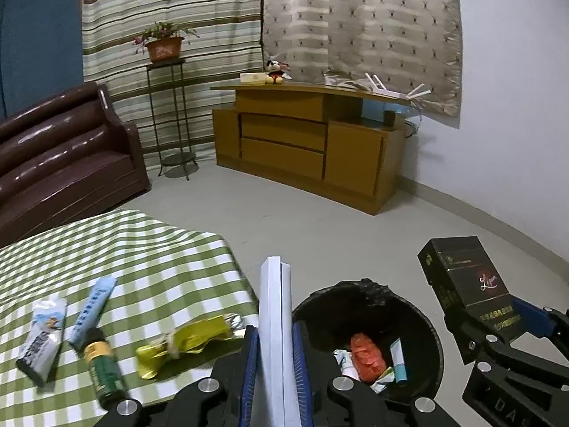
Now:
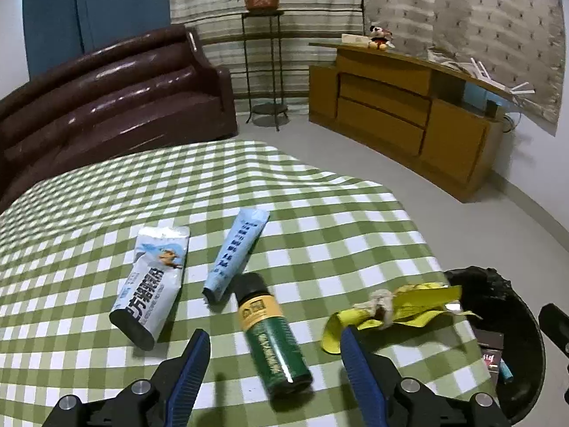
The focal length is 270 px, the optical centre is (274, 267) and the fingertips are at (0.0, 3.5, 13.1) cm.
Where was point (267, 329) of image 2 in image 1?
[95, 364]
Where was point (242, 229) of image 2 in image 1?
[95, 295]
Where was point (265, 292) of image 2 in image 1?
[101, 339]
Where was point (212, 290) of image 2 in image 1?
[73, 342]
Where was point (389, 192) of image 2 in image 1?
[220, 238]
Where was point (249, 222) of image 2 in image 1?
[101, 289]
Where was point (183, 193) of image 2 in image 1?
[70, 268]
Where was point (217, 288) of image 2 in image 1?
[76, 341]
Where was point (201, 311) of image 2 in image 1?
[73, 358]
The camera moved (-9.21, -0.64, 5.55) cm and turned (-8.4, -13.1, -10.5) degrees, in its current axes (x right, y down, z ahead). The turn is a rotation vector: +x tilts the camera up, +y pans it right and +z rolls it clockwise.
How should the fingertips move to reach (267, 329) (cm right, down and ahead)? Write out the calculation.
In image 1: (95, 364)
Lens distortion: too large to triangulate
Estimated depth: about 12.4 cm
Right of the camera = (x - centre x) * depth / focal length = (267 - 274) * 12.4 / 270 = -0.3 cm
Down from the camera = (y - centre y) * depth / focal length = (329 - 267) * 12.4 / 270 = 2.8 cm
From the fingertips = (right, down, depth) - fingertips = (-0.3, 2.8, 12.4) - (0.0, 3.5, 13.1) = (-0.3, -0.7, -0.7) cm
Would the fingertips close on that exact spot? yes
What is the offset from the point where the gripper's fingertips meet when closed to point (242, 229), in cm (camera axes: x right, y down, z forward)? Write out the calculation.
In image 1: (95, 295)
Lens distortion: too large to triangulate
Estimated depth: about 18.5 cm
Right of the camera = (x - centre x) * depth / focal length = (242 - 274) * 18.5 / 270 = -2.2 cm
Down from the camera = (y - centre y) * depth / focal length = (229 - 267) * 18.5 / 270 = -2.6 cm
From the fingertips = (right, down, depth) - fingertips = (-2.2, -2.6, 18.5) - (0.0, 3.5, 13.1) = (-2.2, -6.1, 5.4) cm
Would the fingertips close on that exact spot? no
